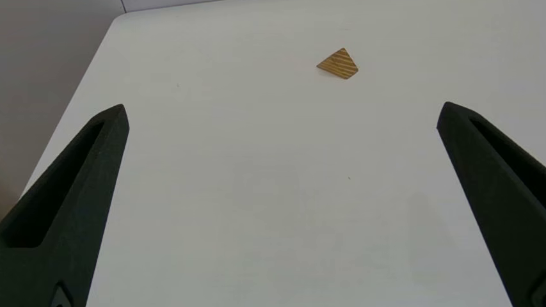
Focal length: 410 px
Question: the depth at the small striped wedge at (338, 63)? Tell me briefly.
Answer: It's roughly 0.514 m from the lens.

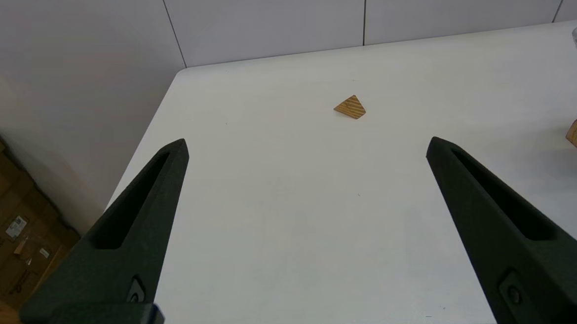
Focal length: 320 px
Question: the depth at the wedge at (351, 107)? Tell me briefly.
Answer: It's roughly 0.515 m from the lens.

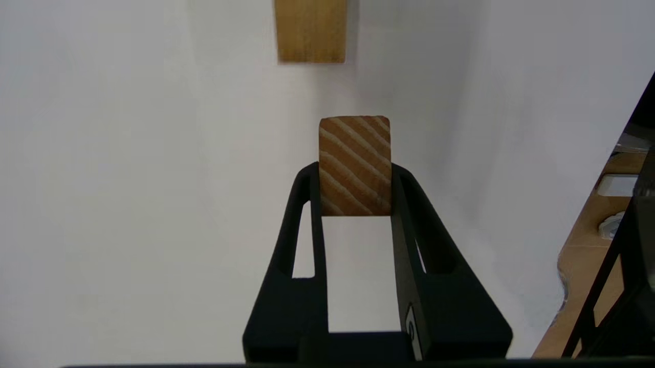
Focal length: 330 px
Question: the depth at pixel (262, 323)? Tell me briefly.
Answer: It's roughly 0.069 m from the lens.

